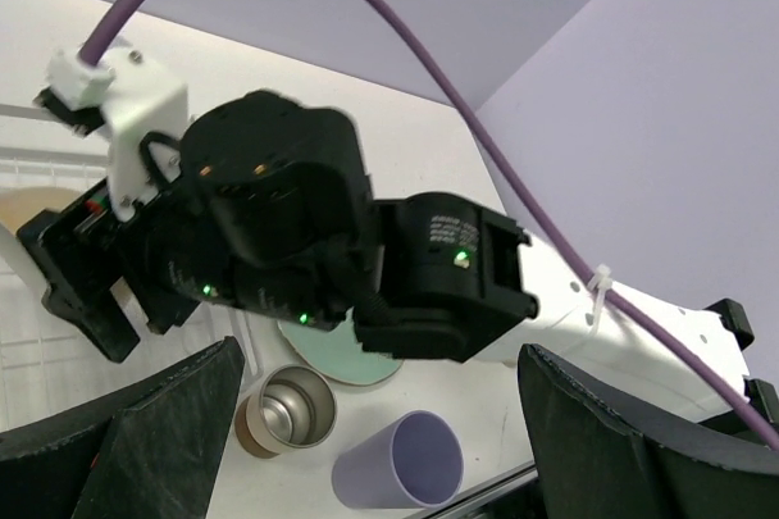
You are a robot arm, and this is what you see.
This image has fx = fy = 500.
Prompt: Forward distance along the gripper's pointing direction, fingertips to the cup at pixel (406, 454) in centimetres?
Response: roughly 12.1 cm

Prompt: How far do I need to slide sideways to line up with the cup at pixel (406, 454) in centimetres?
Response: 1.4 cm to the right

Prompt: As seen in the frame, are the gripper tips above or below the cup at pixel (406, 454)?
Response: above

